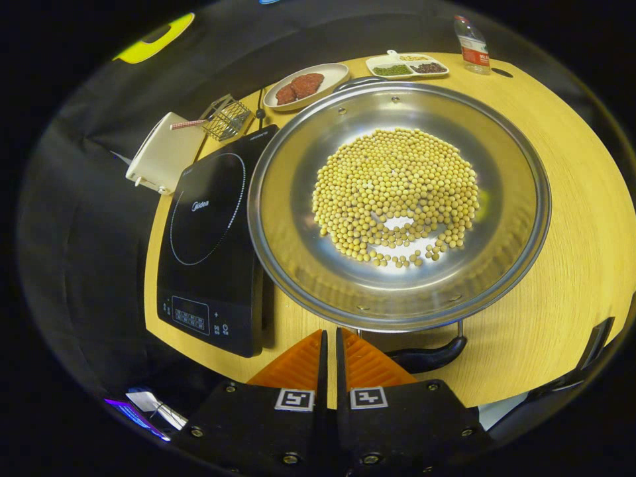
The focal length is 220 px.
<question>Compute the depth difference, the spot at (334, 87) minus the spot at (476, 167). Answer in m. Tell me briefly.</question>
<answer>Something like 0.132 metres.</answer>
<question>Compute the depth difference, the spot at (479, 289) minus the spot at (343, 375). Answer in m. Tell me briefly.</question>
<answer>Something like 0.034 metres.</answer>
<question>Compute the depth difference, the spot at (201, 196) minus the spot at (391, 246). Answer in m. Tell me briefly.</question>
<answer>Something like 0.106 metres.</answer>
<question>Tell me how far into the scene the spot at (225, 121) sits, measured from the camera. Answer in m. Tell me briefly.</question>
<answer>Around 0.353 metres.</answer>
<question>How far is the spot at (479, 289) away from the spot at (201, 196) in m? Tell me briefly.</question>
<answer>My estimate is 0.369 metres.</answer>
